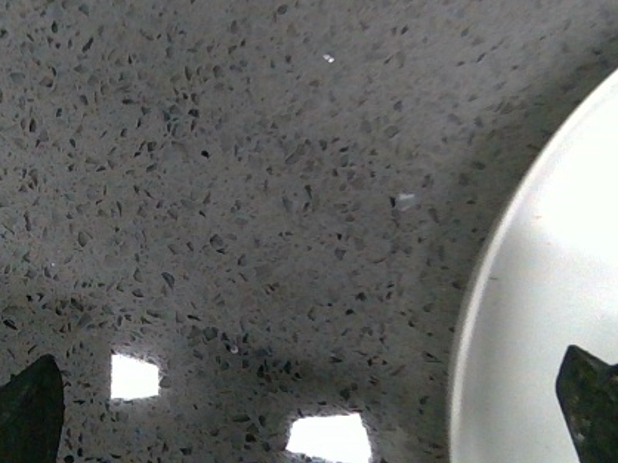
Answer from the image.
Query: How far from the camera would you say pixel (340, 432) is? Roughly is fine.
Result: That's 13 cm.
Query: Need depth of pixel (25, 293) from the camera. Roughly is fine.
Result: Depth: 12 cm.
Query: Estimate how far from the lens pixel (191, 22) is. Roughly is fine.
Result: That's 13 cm.
